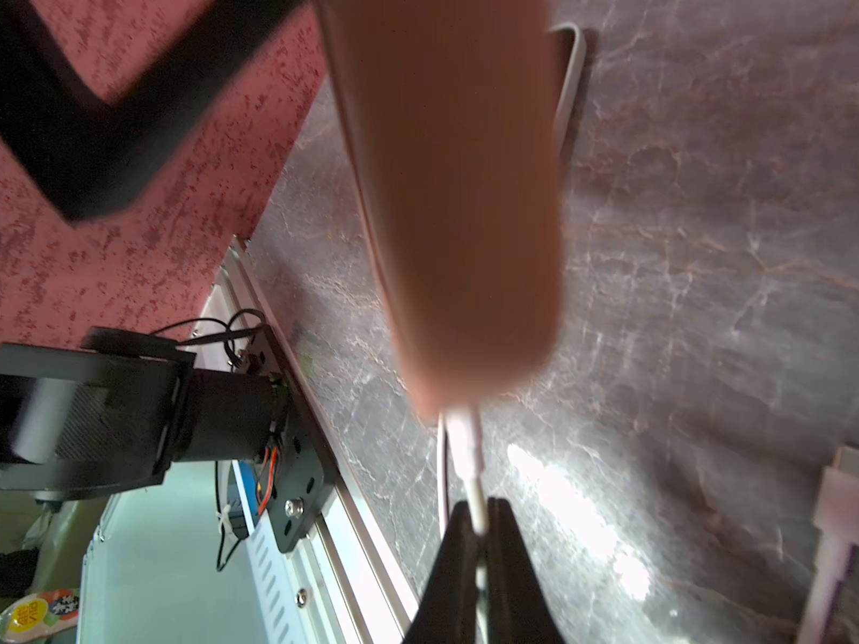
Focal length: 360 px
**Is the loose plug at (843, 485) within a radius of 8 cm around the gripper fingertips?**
No

